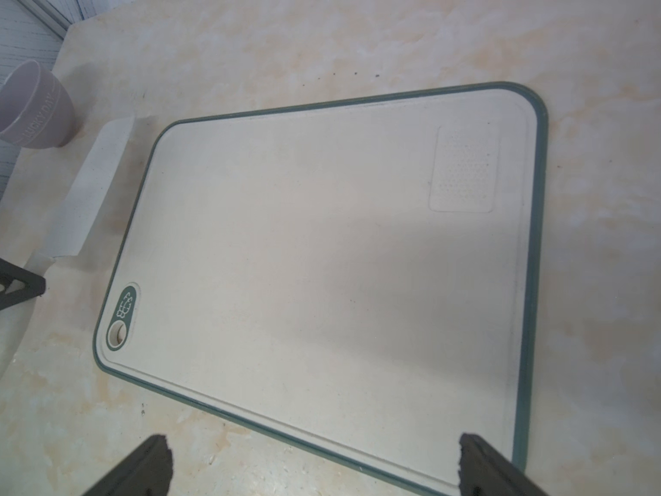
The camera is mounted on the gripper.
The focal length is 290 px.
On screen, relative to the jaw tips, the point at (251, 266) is higher.
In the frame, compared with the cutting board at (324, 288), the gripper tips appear lower.
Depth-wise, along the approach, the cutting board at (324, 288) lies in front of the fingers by 6 inches.
